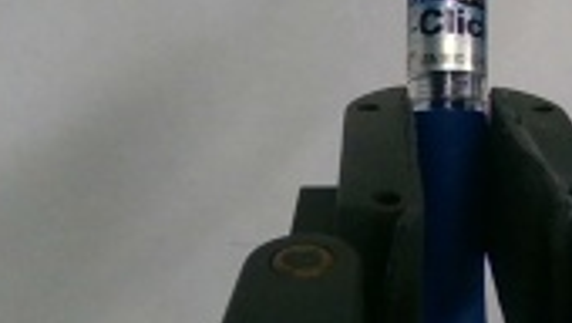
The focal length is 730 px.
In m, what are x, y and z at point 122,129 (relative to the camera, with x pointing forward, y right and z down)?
(0.153, -0.032, -0.007)

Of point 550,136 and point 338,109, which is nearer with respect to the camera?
point 550,136

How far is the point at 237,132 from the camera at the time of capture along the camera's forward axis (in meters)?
0.16

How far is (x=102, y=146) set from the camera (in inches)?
5.98

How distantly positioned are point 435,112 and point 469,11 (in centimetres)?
1.5

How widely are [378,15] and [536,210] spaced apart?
0.326 ft

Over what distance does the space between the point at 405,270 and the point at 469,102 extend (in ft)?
0.10

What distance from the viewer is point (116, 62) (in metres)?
0.15

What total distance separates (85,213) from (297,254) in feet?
0.28

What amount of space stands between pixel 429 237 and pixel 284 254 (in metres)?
0.03

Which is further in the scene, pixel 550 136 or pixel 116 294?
pixel 116 294

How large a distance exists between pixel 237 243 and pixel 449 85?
0.07 meters

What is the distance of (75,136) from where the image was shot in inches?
5.92

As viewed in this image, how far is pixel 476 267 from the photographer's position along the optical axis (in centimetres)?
9.9

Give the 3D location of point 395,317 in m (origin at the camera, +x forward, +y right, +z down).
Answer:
(0.080, 0.012, 0.017)

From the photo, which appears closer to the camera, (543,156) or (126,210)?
(543,156)

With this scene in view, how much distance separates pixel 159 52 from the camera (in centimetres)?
15.7

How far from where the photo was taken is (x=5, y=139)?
0.15 meters

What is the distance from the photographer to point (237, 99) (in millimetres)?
161

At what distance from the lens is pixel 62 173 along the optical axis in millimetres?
149

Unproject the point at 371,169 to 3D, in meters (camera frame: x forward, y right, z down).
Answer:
(0.086, 0.010, 0.001)
